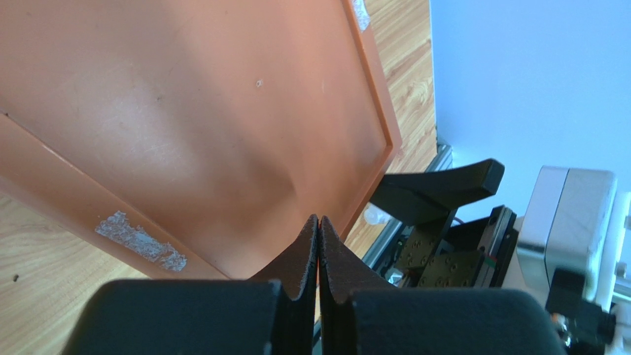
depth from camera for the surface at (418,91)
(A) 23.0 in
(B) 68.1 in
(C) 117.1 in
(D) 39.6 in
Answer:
A
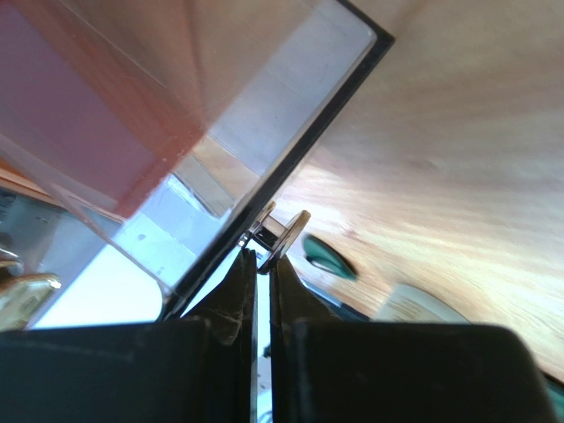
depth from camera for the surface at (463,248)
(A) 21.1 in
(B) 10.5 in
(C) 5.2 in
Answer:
C
